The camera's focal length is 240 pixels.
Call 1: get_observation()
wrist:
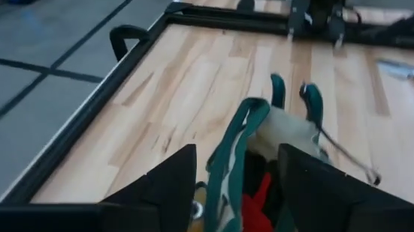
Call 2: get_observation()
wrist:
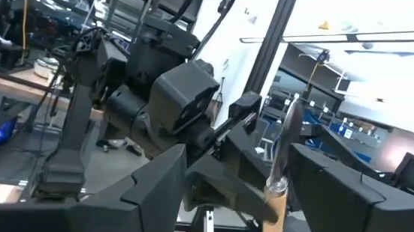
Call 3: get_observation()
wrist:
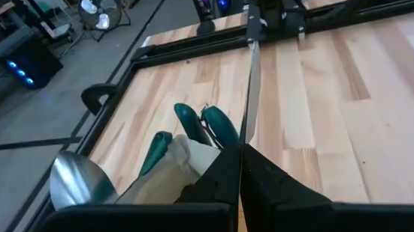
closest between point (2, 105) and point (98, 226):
Point (98, 226)
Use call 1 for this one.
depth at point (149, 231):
5.3 cm
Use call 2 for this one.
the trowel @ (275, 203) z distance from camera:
18.4 cm
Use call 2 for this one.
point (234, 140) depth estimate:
22.1 cm
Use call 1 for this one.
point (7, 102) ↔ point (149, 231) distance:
220.1 cm
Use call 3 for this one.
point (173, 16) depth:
328.7 cm
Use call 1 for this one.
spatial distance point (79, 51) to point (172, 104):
204.5 cm
